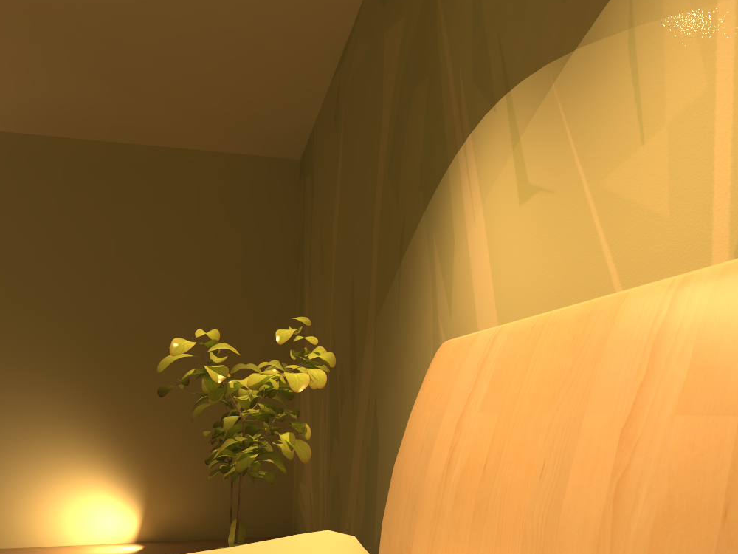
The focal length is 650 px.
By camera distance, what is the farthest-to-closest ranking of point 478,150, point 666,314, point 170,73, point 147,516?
point 147,516 → point 170,73 → point 478,150 → point 666,314

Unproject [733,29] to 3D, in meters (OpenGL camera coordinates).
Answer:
(0.41, 0.28, -0.73)

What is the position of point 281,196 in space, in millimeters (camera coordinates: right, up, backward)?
(-580, 536, -4343)

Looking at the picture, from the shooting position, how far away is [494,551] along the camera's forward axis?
0.84 meters

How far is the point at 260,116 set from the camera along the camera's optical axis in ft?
12.4

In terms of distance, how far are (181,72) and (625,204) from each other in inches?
113

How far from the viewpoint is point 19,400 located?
3.73 m

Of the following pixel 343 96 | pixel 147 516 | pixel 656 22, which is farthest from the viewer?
pixel 147 516

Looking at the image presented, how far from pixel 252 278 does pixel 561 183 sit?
329 cm

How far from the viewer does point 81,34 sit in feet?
9.69

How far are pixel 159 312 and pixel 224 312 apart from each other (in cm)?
39

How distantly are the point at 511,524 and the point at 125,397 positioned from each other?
348cm

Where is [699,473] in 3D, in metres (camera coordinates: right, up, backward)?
(0.28, -0.17, -0.55)

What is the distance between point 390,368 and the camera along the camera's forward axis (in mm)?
2022

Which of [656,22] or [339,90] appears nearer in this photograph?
[656,22]

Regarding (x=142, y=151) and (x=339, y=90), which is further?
(x=142, y=151)

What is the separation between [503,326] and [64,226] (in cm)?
355

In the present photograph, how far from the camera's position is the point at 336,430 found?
277 centimetres

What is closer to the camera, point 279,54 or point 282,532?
point 279,54

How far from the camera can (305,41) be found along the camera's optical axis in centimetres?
301

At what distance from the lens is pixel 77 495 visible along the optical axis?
3716mm

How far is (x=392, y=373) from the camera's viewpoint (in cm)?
199

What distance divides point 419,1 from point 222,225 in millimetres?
2587
